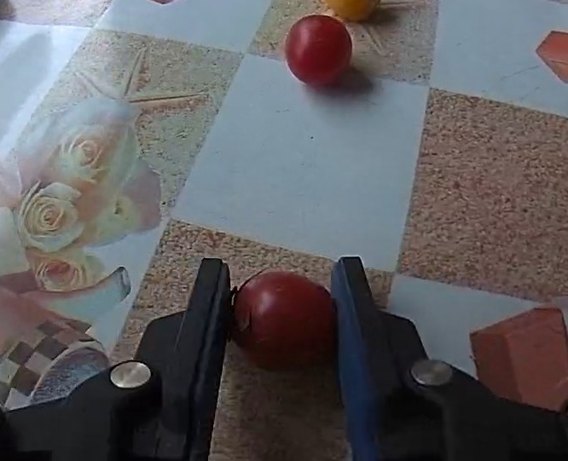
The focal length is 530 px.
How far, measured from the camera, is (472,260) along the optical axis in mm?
135

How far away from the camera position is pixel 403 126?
6.13 inches

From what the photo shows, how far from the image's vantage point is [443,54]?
169 millimetres

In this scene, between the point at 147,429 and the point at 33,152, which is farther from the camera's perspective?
the point at 33,152

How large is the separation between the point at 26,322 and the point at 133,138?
0.066m

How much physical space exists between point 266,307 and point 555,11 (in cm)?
16.6

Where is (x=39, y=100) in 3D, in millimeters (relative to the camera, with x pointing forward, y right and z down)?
(168, -87, -44)

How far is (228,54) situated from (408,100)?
0.207 feet

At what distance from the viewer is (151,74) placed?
17.0 centimetres

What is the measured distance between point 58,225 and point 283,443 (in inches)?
3.48

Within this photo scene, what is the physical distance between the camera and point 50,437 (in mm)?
73

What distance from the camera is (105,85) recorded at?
16.9cm

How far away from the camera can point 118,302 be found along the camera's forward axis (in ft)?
0.442

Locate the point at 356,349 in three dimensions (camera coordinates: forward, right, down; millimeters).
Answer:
(92, 13, 22)

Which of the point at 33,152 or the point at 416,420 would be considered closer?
the point at 416,420

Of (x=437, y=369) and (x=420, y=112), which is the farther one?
(x=420, y=112)

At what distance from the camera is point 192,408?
7.9 centimetres
